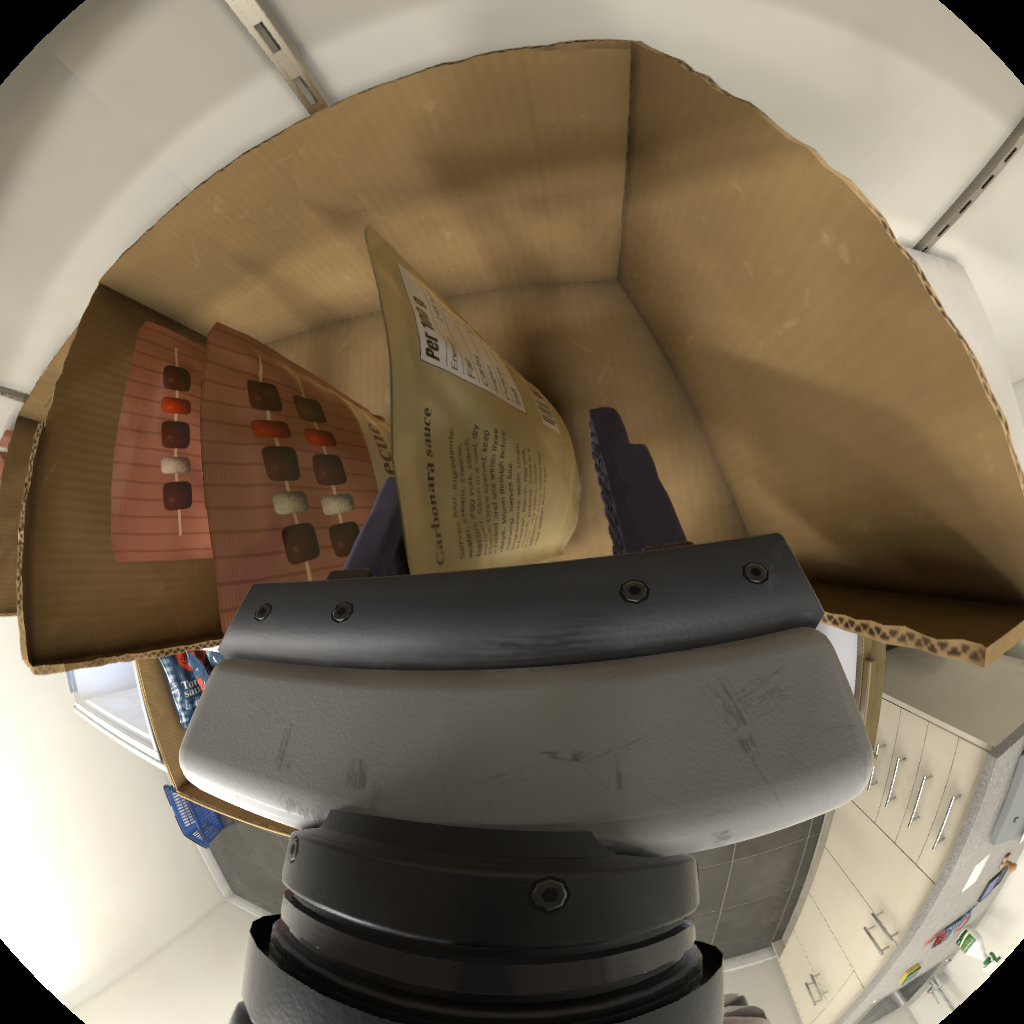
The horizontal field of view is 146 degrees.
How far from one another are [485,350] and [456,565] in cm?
10.7

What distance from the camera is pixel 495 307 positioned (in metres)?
0.291

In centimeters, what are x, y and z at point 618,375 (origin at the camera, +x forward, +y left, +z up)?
(26.9, -7.6, 9.8)

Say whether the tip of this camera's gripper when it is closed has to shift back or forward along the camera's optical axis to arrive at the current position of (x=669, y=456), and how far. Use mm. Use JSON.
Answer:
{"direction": "forward", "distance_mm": 108}

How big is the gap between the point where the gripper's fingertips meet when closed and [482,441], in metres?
0.015

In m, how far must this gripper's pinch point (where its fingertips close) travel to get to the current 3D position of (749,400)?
0.130

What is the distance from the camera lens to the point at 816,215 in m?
0.077

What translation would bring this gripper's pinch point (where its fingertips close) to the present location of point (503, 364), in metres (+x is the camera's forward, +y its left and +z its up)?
(0.046, 0.007, 0.049)

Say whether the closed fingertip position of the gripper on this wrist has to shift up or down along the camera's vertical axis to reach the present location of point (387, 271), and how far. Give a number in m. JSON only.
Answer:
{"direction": "up", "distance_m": 0.058}

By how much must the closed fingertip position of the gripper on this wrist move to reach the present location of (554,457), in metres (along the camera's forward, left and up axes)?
(0.065, -0.021, 0.003)

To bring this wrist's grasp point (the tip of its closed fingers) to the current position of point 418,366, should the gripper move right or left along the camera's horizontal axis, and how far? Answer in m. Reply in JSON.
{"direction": "left", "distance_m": 0.033}

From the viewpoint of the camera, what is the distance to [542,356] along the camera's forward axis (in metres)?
0.280

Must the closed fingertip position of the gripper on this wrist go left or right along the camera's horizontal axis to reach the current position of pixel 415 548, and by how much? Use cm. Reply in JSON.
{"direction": "left", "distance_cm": 2.8}

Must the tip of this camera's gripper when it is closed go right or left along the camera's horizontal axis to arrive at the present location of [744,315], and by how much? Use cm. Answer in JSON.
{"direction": "right", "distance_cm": 10.5}

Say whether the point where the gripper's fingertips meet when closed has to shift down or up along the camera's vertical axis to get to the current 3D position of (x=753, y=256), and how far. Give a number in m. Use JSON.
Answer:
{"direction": "up", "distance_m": 0.078}

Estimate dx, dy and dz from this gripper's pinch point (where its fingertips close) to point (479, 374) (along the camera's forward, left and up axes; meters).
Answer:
(0.007, 0.016, 0.030)

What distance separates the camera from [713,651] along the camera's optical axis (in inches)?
1.89

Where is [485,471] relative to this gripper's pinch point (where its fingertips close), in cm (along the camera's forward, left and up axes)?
(0.7, 1.3, -1.1)

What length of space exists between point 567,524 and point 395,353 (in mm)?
163

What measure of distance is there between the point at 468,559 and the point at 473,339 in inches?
4.00
